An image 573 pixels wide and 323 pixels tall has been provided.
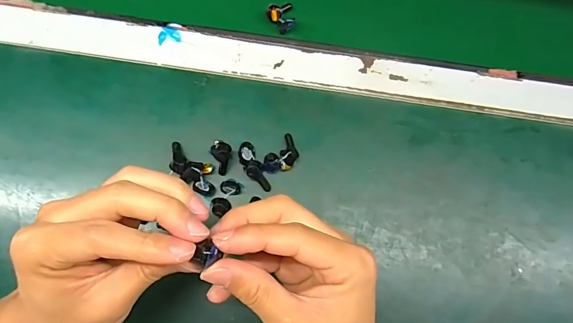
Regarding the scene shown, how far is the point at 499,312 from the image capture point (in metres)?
0.334

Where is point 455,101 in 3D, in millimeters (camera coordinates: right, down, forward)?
(161, -57, 376)

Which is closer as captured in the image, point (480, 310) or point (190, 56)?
point (480, 310)

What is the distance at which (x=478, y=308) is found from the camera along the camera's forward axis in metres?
0.333

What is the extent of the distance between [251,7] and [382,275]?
1.088 ft

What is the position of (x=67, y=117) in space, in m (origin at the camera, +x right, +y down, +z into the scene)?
(-0.198, -0.040, 0.356)

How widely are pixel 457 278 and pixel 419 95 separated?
168mm

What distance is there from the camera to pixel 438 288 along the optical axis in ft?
1.094

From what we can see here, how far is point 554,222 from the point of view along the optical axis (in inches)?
13.78

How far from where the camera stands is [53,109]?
358mm

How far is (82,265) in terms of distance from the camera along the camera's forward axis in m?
0.215

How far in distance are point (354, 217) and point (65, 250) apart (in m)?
0.228

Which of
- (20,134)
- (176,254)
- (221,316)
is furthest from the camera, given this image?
(20,134)

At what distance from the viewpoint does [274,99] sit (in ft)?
1.212

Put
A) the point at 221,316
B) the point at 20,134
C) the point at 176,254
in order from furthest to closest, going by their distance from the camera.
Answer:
the point at 20,134 > the point at 221,316 > the point at 176,254

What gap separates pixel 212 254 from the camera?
0.204 m

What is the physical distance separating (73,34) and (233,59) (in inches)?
6.08

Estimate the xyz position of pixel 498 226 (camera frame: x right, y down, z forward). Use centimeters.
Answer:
(18.8, 5.8, 35.0)

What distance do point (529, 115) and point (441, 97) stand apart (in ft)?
0.278

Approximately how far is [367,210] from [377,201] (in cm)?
1.2

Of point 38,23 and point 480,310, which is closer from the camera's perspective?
point 480,310

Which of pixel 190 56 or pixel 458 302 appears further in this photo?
pixel 190 56

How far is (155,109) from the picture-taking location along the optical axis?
1.189 ft
